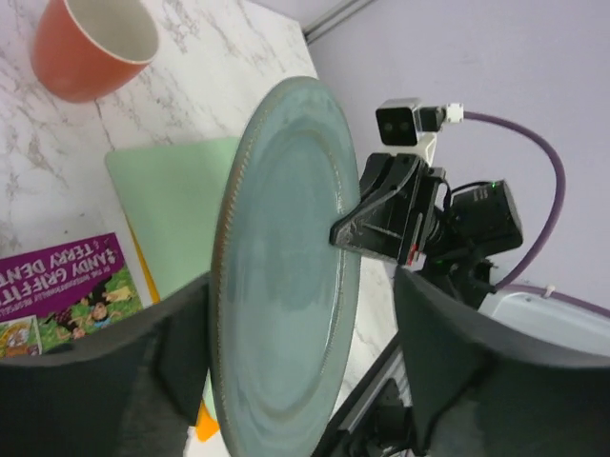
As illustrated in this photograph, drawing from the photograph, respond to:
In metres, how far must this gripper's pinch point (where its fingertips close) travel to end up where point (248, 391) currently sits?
0.06

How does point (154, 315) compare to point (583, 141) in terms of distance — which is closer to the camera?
point (154, 315)

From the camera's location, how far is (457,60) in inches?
28.47

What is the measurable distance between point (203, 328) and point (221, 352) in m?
0.01

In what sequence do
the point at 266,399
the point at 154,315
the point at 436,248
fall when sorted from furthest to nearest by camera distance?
the point at 436,248, the point at 266,399, the point at 154,315

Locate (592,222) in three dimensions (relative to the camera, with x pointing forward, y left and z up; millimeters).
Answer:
(668, -510, 13)

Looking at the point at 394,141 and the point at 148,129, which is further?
the point at 148,129

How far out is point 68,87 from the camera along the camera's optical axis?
1.110 ft

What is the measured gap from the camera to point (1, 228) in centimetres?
29.6

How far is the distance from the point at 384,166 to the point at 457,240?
0.396 feet

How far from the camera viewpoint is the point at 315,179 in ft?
0.81

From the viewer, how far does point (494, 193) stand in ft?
1.20

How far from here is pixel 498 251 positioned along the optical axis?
0.38 m

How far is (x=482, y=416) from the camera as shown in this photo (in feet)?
0.22

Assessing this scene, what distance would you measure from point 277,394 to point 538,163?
2.309 feet

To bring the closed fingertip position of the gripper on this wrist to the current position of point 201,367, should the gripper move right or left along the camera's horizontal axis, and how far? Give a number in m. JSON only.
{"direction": "left", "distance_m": 0.032}

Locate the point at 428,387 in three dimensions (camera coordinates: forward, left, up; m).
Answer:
(0.095, -0.030, -0.041)

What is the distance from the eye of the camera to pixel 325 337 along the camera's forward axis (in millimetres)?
265

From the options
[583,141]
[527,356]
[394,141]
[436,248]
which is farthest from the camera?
[583,141]

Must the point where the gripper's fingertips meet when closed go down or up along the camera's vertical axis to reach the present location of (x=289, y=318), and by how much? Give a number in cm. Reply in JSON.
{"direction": "down", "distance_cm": 3.3}

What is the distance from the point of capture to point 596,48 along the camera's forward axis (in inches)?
23.99

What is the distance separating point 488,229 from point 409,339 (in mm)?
301

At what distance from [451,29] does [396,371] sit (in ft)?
2.19

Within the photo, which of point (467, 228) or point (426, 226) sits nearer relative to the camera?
point (426, 226)

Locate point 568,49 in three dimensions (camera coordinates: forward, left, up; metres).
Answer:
(0.630, -0.441, 0.307)

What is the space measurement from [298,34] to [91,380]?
0.85m

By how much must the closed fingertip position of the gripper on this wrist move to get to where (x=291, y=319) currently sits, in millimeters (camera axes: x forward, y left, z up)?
(69, 10, -34)
